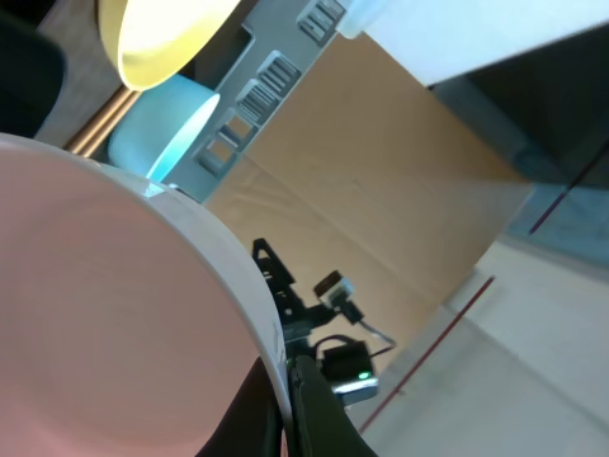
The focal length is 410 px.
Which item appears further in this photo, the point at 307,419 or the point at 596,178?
the point at 596,178

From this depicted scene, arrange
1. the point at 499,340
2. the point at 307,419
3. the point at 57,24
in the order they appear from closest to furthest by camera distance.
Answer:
the point at 307,419, the point at 57,24, the point at 499,340

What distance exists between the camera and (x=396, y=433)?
1.68 metres

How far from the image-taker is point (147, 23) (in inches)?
10.00

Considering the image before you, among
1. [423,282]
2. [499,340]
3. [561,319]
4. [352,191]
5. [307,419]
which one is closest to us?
[307,419]

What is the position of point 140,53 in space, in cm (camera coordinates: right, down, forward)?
(-10.7, -11.4, 26.1)

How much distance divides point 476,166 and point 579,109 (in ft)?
1.45

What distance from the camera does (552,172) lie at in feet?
4.50

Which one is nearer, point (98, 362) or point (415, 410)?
point (98, 362)

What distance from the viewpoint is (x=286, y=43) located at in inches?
17.96

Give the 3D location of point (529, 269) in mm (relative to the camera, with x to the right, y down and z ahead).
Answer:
(858, 158, 1624)

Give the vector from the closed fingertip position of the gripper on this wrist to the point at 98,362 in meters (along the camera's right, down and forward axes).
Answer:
(-0.051, 0.003, 0.016)

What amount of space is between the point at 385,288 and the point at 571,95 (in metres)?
0.82

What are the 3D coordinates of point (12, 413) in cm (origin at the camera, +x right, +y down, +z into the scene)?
(-7.8, 5.0, 10.4)

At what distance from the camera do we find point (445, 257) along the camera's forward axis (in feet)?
4.00

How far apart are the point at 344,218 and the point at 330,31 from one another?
681mm

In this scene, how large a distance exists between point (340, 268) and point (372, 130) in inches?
14.87

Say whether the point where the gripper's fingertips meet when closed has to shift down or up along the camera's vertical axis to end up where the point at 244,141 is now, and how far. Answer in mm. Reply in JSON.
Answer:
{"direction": "up", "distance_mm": 133}

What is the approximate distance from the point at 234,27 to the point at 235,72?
0.05 metres

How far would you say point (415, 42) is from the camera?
3.006ft

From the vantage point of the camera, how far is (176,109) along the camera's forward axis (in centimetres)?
32.8

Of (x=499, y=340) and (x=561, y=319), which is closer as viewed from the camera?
(x=561, y=319)

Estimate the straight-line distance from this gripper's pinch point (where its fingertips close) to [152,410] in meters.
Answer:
0.04

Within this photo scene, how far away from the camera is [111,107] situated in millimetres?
295

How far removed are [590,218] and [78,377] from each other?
1.80 meters

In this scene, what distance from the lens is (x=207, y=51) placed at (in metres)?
0.44

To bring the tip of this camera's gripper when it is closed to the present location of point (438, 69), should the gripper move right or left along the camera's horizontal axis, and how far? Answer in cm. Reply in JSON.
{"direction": "right", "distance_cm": 31.6}
